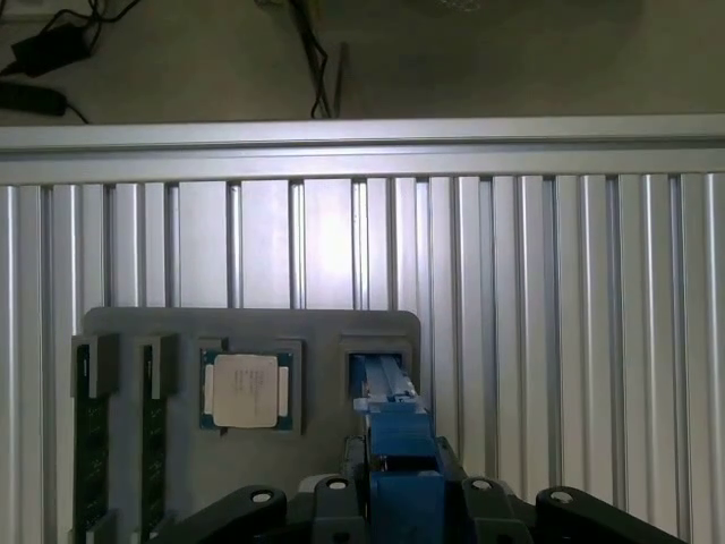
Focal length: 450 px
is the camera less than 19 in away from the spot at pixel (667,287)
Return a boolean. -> True
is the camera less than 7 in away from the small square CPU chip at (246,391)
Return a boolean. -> False
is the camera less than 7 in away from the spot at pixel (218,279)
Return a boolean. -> False
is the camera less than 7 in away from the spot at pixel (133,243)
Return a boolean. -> False
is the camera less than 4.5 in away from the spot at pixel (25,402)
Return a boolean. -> False
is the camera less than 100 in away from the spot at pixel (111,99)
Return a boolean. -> True
